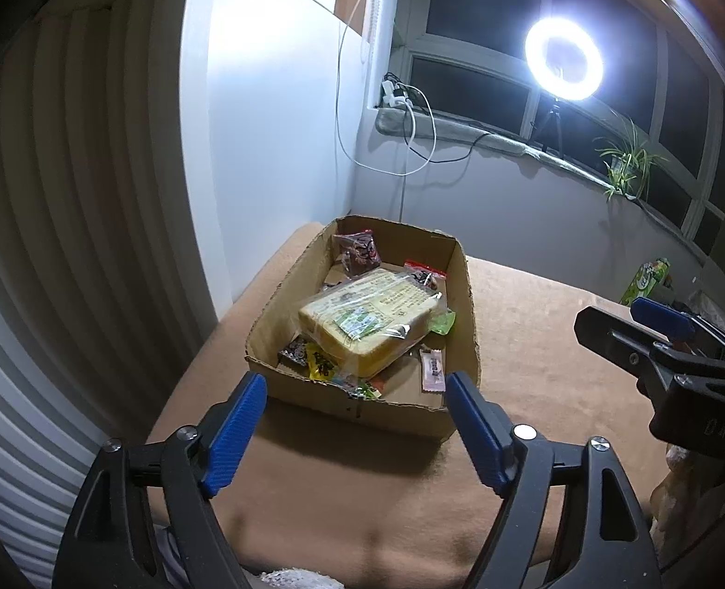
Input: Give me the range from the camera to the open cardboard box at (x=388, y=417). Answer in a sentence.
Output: I'd estimate 0.180 m.
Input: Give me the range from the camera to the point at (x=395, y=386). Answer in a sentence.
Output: I'd estimate 0.230 m.
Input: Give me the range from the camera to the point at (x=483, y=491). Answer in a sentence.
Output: I'd estimate 0.163 m.
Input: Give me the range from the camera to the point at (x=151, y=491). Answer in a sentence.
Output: I'd estimate 0.125 m.
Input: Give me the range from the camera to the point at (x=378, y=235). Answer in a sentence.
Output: I'd estimate 0.378 m.
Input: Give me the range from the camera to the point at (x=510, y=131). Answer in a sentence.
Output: I'd estimate 1.163 m.
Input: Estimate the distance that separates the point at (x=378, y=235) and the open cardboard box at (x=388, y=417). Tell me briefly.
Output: Approximately 0.256 m.
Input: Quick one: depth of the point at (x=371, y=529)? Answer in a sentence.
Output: That's 0.139 m.
